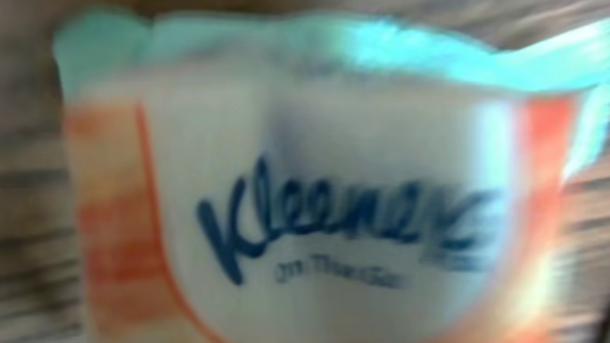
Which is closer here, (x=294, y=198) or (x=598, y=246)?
(x=294, y=198)

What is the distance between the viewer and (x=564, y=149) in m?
0.10

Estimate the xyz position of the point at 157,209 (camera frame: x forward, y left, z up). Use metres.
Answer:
(0.087, 0.025, -0.007)

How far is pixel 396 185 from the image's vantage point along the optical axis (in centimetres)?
9.1

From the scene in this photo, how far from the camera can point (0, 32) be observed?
0.08 metres

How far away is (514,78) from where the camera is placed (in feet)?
0.32

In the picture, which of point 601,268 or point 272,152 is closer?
point 272,152

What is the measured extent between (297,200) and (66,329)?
2.23 inches

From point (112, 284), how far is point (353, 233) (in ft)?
0.14

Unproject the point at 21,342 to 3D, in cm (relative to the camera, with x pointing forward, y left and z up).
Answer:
(10.2, 5.8, -3.5)

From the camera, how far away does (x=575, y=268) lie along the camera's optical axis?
0.12 meters

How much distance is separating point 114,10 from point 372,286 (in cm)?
6.3

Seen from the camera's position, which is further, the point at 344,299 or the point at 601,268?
the point at 601,268

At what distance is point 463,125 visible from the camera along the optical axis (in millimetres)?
94

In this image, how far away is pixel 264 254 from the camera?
8.8 cm

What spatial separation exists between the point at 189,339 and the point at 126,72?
4.6 centimetres

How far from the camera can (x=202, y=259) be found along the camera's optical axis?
0.09 meters

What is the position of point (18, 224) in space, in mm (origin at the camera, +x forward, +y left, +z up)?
(94, 53, -10)

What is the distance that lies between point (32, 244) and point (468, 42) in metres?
0.09

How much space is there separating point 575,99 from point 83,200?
9.3 cm

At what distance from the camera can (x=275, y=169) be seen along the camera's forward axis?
88mm
